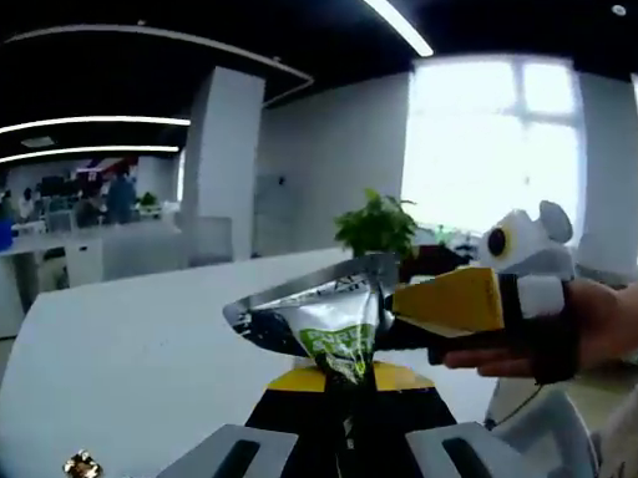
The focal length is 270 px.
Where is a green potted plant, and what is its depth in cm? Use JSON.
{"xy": [380, 225], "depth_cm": 101.7}
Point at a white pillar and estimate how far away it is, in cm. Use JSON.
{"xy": [228, 103], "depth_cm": 227.5}
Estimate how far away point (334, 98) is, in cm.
267.9
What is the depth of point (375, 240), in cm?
98.9
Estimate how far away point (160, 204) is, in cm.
416.8
